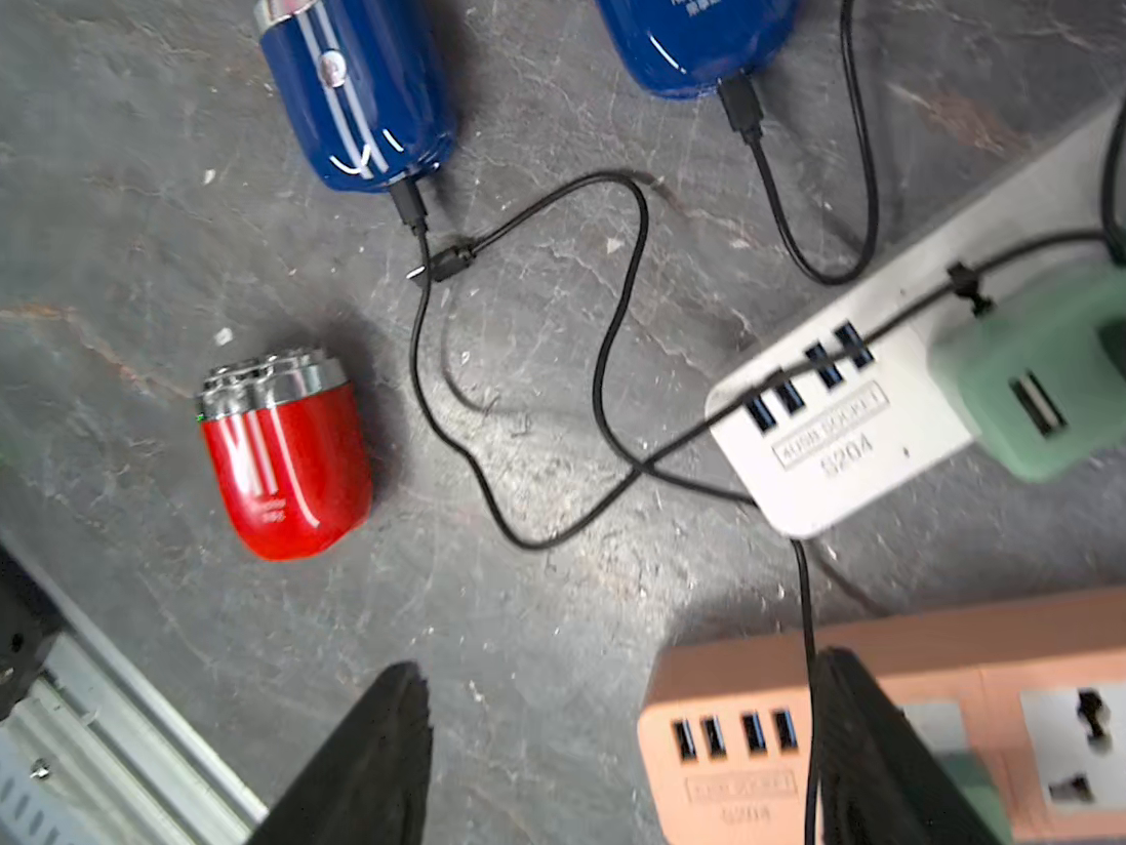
Q: Need to know the nearer one: the green adapter or the red shaver.
A: The green adapter is closest.
Q: Can you estimate how far the green adapter near [1051, 374] is from the red shaver near [284, 459]?
A: The distance is about 22.8 cm.
Q: How far would I have to move to get from the orange power strip near [956, 716] to the white power strip near [838, 429] in a straight line?
A: Looks like 8.3 cm.
Q: i need the depth for the white power strip near [838, 429]
A: Somewhere near 19.2 cm.
